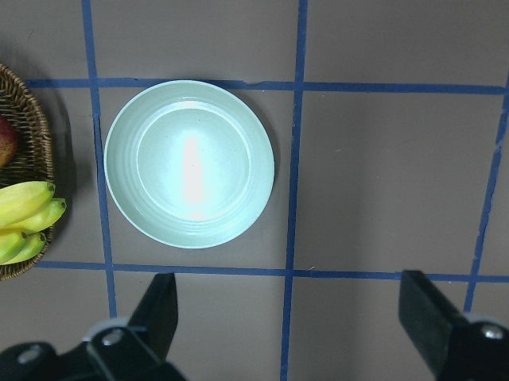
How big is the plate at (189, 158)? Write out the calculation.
Physical size ≈ 19.7 cm
Edge pixels: (104, 164), (273, 164)
Size in the image = 273 − 104 = 169 px
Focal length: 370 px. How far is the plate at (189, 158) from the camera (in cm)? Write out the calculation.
Depth = focal length × physical size / size in the image = 370 × 19.7 / 169 = 43.1 cm
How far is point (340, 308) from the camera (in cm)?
50.1
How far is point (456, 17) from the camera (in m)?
0.402
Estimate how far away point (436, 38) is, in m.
0.408
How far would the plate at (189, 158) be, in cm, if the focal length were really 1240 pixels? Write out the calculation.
Depth = focal length × physical size / size in the image = 1240 × 19.7 / 169 = 144.5 cm
